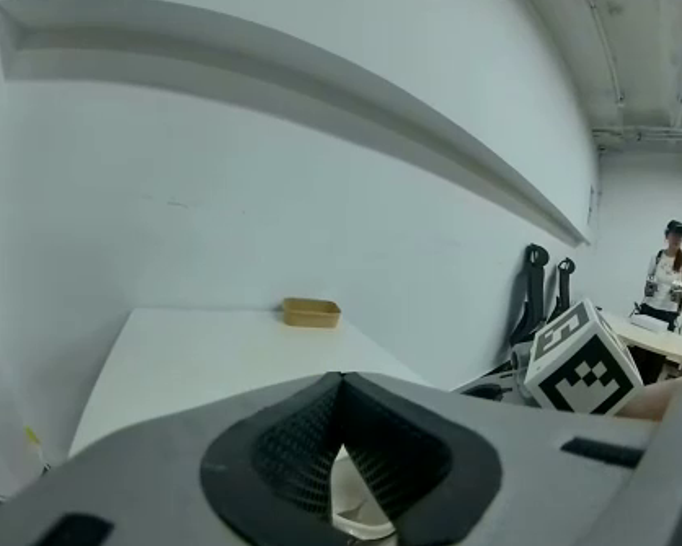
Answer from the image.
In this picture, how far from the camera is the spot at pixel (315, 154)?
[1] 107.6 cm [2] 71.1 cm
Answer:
[2] 71.1 cm
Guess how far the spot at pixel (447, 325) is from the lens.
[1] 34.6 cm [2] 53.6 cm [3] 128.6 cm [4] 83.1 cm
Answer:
[3] 128.6 cm
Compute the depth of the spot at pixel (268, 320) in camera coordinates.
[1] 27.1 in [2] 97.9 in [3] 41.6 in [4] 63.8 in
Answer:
[1] 27.1 in
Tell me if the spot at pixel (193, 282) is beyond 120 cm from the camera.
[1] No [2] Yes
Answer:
[1] No
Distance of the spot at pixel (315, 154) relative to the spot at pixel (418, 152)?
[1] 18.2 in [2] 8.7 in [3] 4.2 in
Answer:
[1] 18.2 in
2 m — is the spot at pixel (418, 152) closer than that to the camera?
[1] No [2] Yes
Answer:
[2] Yes
